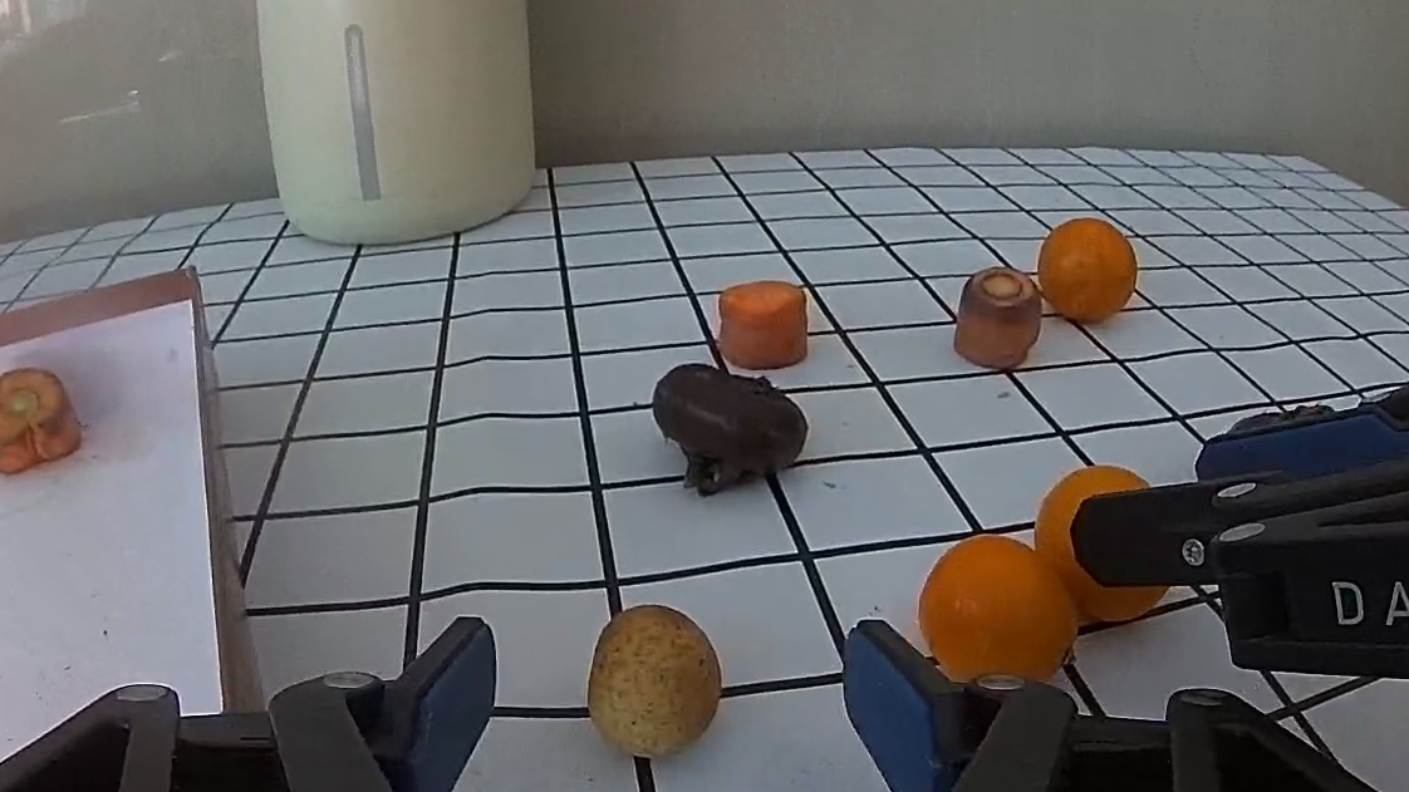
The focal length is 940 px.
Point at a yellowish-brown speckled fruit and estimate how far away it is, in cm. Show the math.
Pixel: (653, 682)
Edges: (637, 754), (673, 610)
Size in the image = √((673 − 637)² + (754 − 610)²) = 148 px
Real size ≈ 2.7 cm
Distance = focal length × real size / size in the image = 940 × 2.7 / 148 = 17.1 cm
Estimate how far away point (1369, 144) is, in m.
0.618
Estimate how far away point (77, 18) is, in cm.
45.4
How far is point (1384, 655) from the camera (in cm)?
8.8
